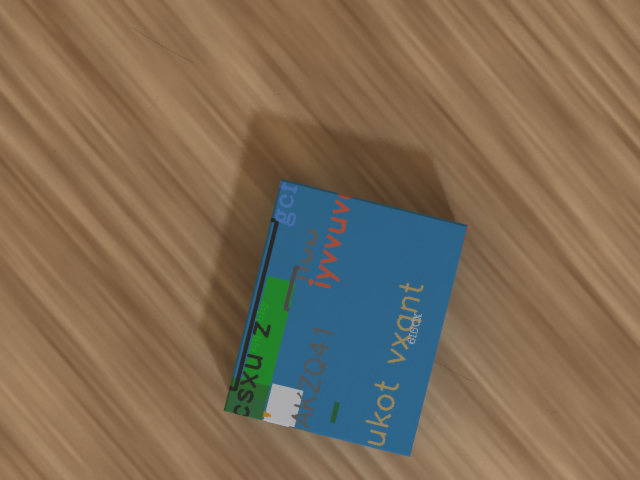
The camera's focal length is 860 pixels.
Prompt: Given 70 centimetres, is the box at pixel (345, 317) nearer the camera than that?
Response: Yes.

Prompt: In this picture, how far from the camera is point (380, 259)? Tell me briefly.
Response: I'd estimate 30.9 centimetres.

Prompt: Taking 50 centimetres as the threshold, is point (345, 420) beyond it from the camera?
Response: No.

Prompt: Please report the distance between the lens and point (434, 247). Tell me briefly.
Response: The depth is 30.9 centimetres.

Prompt: Has point (529, 126) got more than 80 centimetres of space between it and the camera?
Response: No.

Prompt: How far is point (297, 328) from me, looking through this camera? Tell me briefly.
Response: It's 31.0 centimetres away.

Prompt: Find the distance between point (224, 9) and the camera. Tell me briefly.
Response: Its depth is about 33.4 centimetres.

